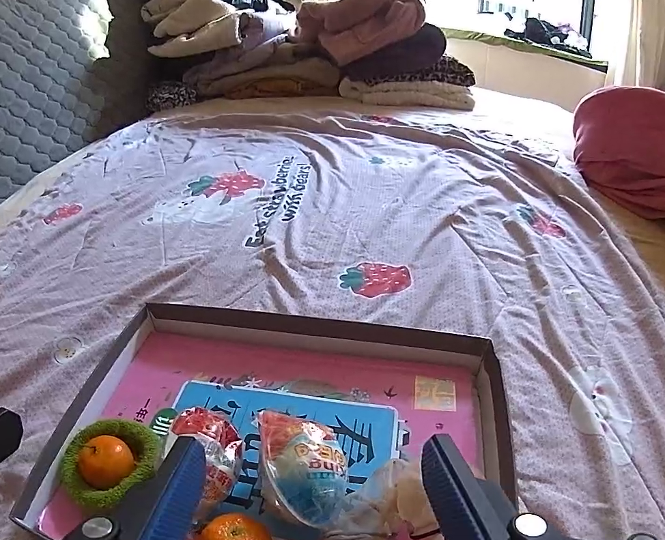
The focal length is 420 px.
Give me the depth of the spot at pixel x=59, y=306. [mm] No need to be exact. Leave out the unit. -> 380
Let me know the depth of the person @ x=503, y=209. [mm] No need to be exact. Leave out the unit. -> No person in this image
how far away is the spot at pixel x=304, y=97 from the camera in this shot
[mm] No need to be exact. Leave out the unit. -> 1122
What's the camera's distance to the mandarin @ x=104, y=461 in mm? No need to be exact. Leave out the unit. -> 216
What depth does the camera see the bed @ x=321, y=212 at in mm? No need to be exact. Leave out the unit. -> 530
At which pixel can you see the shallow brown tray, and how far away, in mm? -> x=485, y=349, 311 mm
